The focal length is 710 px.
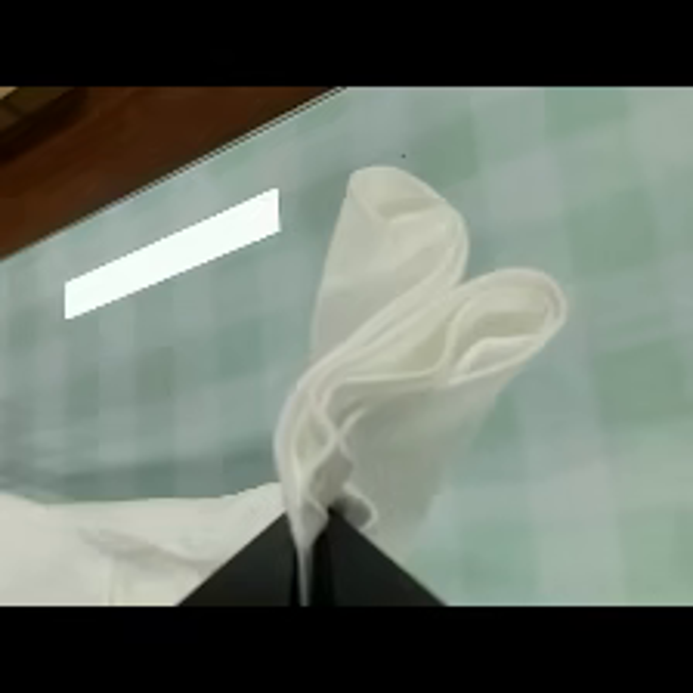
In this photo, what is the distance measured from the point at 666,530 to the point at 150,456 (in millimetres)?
321

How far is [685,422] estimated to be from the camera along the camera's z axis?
1.027 feet

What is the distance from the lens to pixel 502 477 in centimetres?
35.3

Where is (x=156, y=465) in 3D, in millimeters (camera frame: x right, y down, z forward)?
(-99, 55, 487)

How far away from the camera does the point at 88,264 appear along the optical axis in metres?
0.563

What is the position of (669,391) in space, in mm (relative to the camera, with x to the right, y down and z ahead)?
(165, 3, 319)

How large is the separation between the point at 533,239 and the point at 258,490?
212mm

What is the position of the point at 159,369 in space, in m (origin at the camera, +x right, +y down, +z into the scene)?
(-0.100, -0.011, 0.502)

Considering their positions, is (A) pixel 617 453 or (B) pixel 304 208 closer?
(A) pixel 617 453

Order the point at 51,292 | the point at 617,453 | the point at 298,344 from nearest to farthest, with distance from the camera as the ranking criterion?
the point at 617,453 → the point at 298,344 → the point at 51,292

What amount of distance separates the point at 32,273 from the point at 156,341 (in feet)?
0.556

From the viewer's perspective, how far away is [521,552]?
0.342 m

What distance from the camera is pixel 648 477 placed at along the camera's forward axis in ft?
1.041

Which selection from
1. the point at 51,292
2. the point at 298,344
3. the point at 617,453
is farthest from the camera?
the point at 51,292

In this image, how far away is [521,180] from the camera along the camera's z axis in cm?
37.3

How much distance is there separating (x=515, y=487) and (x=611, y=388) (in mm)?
65

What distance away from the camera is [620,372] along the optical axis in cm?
33.1

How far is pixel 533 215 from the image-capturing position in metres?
0.366

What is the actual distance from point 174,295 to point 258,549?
1.198ft

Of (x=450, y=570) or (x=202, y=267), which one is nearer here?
(x=450, y=570)

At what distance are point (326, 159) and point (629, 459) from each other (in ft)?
0.836

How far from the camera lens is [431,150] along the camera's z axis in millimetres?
406
